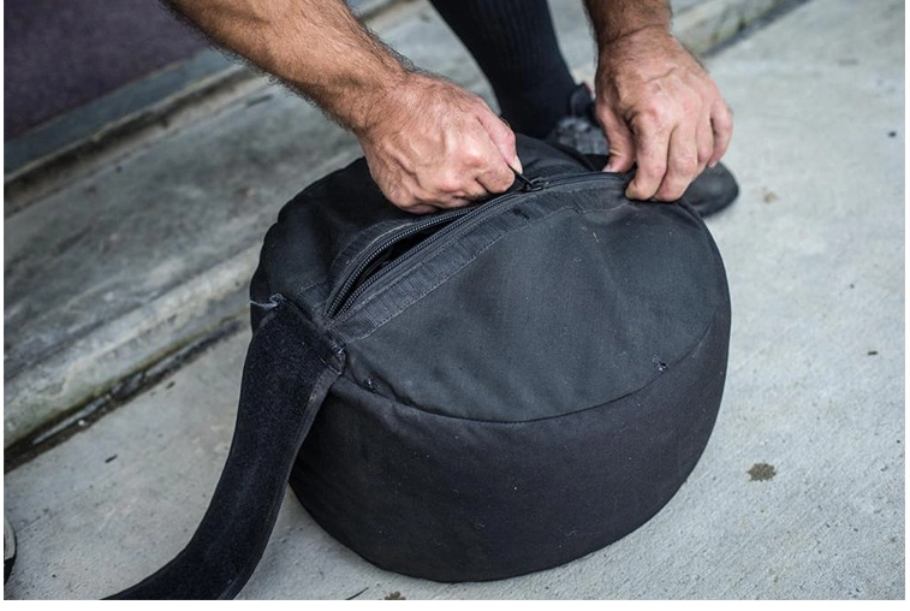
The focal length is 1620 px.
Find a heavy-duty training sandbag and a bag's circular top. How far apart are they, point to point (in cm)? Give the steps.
Heavy-duty training sandbag: pixel (468, 378), depth ~ 121.6 cm
Bag's circular top: pixel (503, 291), depth ~ 124.3 cm
Offset across the image ~ 7.0 cm
Depth offset = 124.3 - 121.6 = 2.7 cm
Distance = sqrt(offset across the image**2 + depth offset**2) = sqrt(7.0**2 + 2.7**2) = 7.5 cm
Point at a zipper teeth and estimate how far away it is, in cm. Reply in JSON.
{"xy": [438, 236], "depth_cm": 126.0}
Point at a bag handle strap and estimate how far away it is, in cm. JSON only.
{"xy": [255, 457], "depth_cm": 126.4}
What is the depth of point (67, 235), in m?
1.76
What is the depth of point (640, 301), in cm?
126.9
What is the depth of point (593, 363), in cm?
123.3
